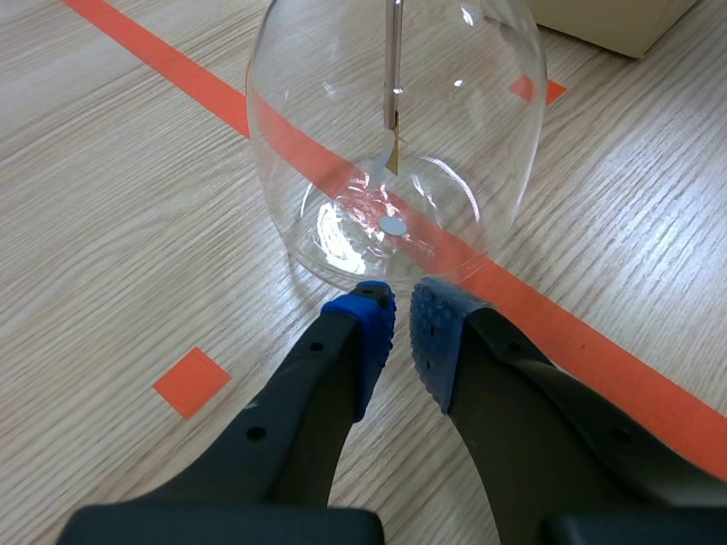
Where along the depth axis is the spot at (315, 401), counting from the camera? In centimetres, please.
7.4 cm.

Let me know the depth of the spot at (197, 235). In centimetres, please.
19.2 cm.

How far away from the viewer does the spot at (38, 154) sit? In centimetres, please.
22.7 cm.

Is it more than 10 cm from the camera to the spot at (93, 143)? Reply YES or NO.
YES.

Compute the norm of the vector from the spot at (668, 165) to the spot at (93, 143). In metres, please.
0.277 m.

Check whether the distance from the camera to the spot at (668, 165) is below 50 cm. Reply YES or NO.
YES.

